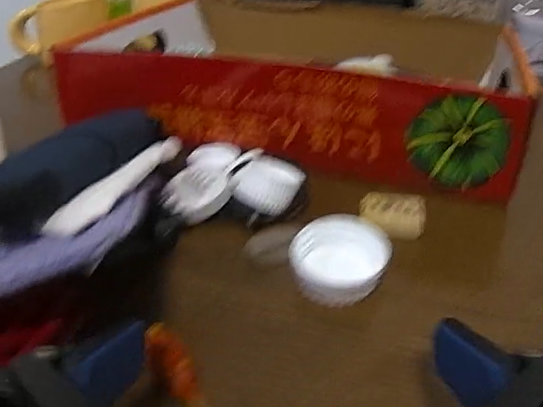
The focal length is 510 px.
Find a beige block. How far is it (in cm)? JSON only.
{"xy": [394, 215], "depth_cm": 25.4}
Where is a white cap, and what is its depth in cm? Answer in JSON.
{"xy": [339, 259], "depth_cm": 21.3}
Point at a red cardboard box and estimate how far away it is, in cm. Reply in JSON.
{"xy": [292, 123], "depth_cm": 29.5}
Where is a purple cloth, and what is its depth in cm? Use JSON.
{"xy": [34, 272], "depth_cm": 14.1}
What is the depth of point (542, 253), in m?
0.24
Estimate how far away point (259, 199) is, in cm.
25.6
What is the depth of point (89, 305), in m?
0.21
